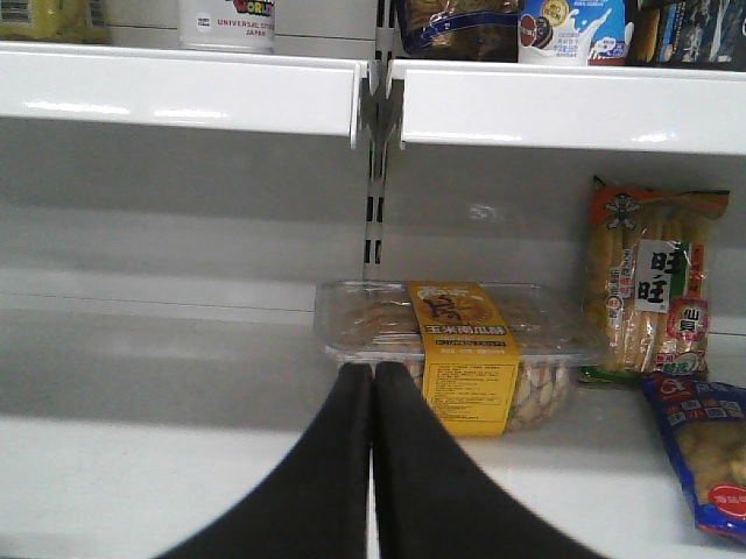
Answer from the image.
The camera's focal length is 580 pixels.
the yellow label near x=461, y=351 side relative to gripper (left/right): right
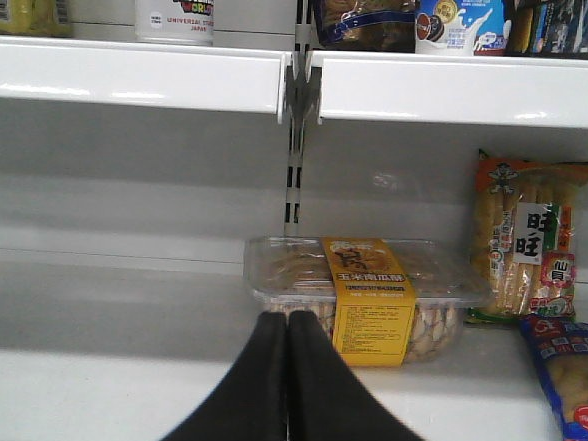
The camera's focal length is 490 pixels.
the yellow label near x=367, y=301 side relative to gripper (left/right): right
